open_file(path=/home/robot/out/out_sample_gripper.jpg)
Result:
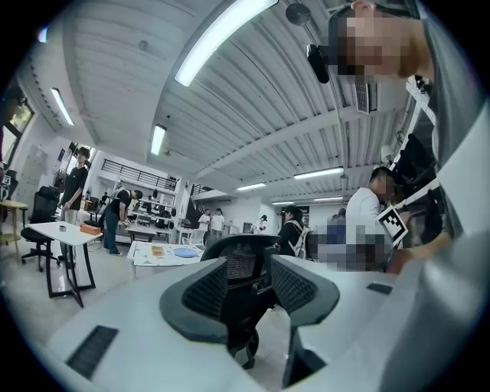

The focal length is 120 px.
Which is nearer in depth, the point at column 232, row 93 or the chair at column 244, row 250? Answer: The nearer one is the chair at column 244, row 250.
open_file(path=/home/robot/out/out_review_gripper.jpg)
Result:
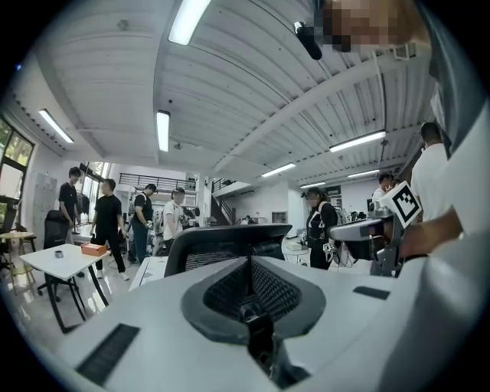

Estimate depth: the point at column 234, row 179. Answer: Estimated at 4.72 m.
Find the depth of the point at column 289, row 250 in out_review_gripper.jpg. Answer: Roughly 1.55 m from the viewpoint.
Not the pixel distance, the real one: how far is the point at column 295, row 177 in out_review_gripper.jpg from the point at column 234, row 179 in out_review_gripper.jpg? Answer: Estimated: 2.73 m.
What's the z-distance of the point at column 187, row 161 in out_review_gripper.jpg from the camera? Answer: Depth: 3.55 m.
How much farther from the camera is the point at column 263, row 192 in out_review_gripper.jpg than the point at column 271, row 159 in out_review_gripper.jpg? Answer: By about 1.98 m.
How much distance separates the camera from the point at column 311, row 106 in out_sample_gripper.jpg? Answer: The depth is 1.32 m.
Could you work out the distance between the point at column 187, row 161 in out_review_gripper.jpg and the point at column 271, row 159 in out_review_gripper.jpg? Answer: ~2.75 m
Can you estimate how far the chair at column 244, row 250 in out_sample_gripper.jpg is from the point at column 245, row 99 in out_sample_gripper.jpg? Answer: About 1.94 m.
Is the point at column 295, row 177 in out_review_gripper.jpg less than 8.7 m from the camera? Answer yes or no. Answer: Yes
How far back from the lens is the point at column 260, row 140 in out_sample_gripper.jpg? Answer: About 2.20 m.
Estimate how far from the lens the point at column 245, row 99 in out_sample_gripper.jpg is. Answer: Maybe 1.42 m.
